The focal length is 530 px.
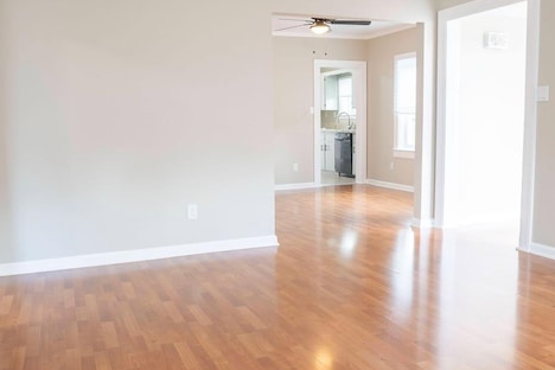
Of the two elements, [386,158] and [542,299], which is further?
[386,158]

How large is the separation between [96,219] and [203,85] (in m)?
1.46

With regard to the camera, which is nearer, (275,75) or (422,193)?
(422,193)

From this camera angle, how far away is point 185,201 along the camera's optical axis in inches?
182

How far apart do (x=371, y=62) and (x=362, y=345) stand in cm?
717

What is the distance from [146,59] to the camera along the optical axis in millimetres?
4377

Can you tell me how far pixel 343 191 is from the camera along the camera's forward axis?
8468 millimetres

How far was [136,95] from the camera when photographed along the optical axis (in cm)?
437

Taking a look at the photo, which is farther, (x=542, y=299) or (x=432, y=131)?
(x=432, y=131)

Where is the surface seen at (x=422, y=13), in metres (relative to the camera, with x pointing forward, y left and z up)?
(5.50, -1.50, 1.77)

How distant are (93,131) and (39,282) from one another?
1.26m

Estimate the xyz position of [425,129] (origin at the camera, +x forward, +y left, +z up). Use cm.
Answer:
(567, -157, 59)

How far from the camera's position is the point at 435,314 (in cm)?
315

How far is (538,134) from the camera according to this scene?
4.48 metres

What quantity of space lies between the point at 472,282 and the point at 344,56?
602 centimetres

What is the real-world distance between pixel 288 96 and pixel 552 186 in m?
5.03

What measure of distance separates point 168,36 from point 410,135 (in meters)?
5.22

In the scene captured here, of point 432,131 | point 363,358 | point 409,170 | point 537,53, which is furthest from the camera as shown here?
point 409,170

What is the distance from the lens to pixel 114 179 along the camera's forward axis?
4364 mm

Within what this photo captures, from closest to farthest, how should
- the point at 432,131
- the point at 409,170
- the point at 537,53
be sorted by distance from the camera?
1. the point at 537,53
2. the point at 432,131
3. the point at 409,170

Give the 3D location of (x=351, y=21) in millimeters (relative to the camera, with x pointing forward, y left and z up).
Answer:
(6128, -854, 1884)

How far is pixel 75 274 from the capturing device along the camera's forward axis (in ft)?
13.5

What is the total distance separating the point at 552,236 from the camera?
4419 millimetres
